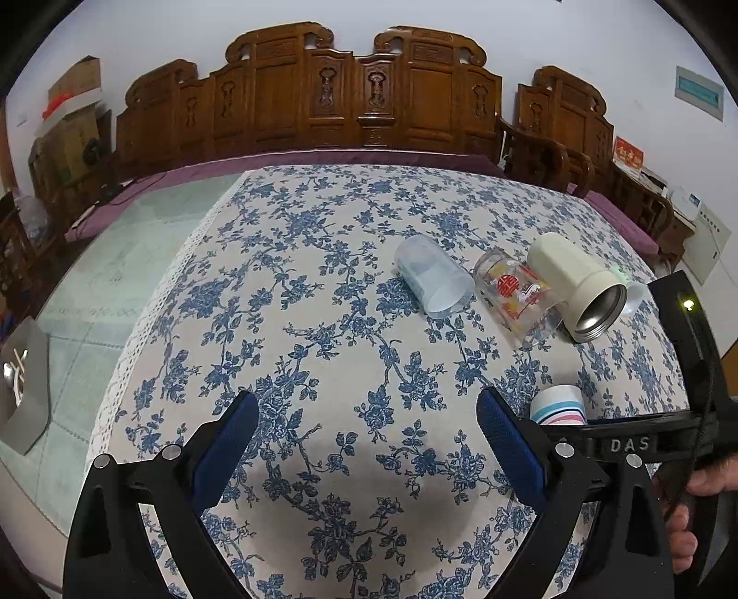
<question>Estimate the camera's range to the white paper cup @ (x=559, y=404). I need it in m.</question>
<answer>0.173 m</answer>
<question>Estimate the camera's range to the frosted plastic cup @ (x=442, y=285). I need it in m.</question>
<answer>0.278 m</answer>
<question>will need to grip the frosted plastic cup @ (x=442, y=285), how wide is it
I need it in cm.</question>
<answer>5.4 cm</answer>
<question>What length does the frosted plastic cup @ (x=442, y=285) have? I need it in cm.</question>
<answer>9.9 cm</answer>
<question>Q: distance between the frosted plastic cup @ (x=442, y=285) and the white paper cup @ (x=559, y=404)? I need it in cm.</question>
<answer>16.0 cm</answer>
